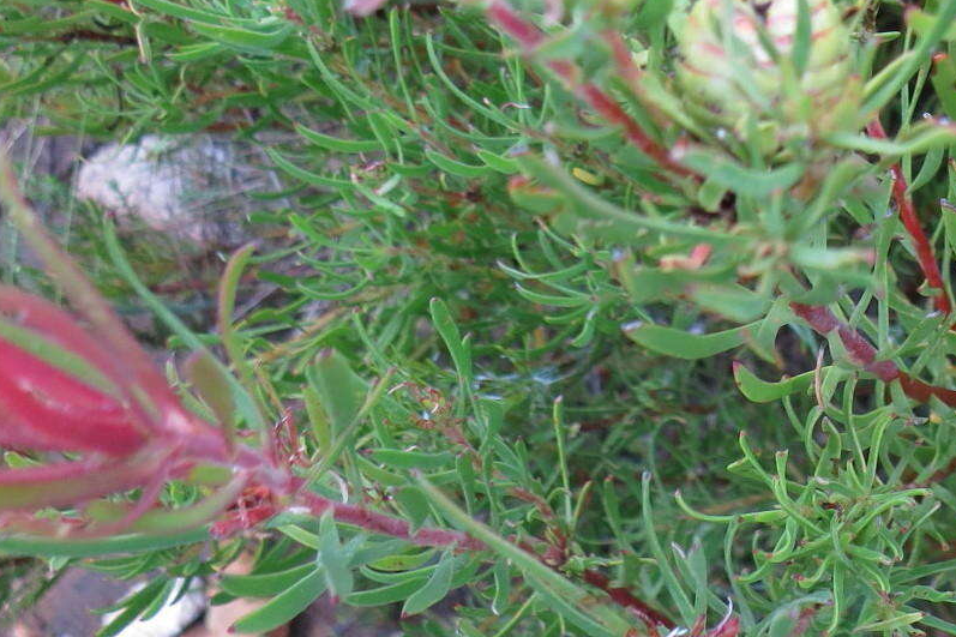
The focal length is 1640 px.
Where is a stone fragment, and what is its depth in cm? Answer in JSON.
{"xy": [175, 185], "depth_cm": 71.3}
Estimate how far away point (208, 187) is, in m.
0.660
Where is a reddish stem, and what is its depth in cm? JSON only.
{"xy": [888, 367], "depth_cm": 27.8}
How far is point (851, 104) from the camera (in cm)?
19.7
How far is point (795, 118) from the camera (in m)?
0.196
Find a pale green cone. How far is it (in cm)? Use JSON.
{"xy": [768, 61], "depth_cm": 20.0}
